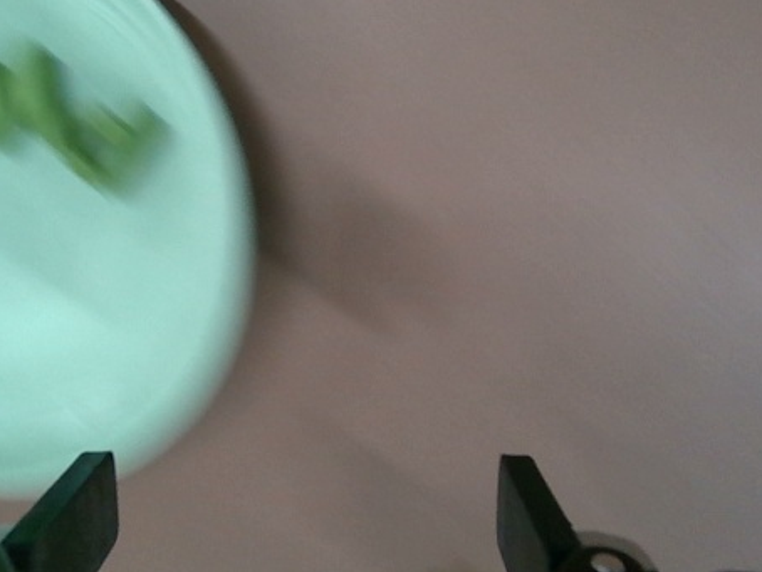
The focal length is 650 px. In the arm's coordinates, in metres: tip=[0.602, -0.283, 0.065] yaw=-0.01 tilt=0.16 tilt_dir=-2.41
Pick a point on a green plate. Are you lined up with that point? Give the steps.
Green plate: at (7, 188)
Where the gripper would land: (342, 378)
Offset right in the picture ≈ -0.118 m
Offset up in the picture ≈ 0.070 m
Picture right, in the arm's axes = (cos(yaw), sin(yaw)) = (cos(-0.01), sin(-0.01)) = (1.000, -0.010)
Picture up, in the arm's axes = (-sin(yaw), cos(yaw)) = (0.010, 1.000)
Move = offset right × picture right + offset up × picture up = -0.118 × (1.000, -0.010) + 0.070 × (0.010, 1.000) = (-0.117, 0.071) m
Goal = tip + move = (0.602, -0.283) + (-0.117, 0.071) = (0.485, -0.212) m
Length of the move = √((-0.117)² + 0.071²) = 0.137 m
Lined up (within 0.02 m)? 0.137 ≥ 0.02, so no
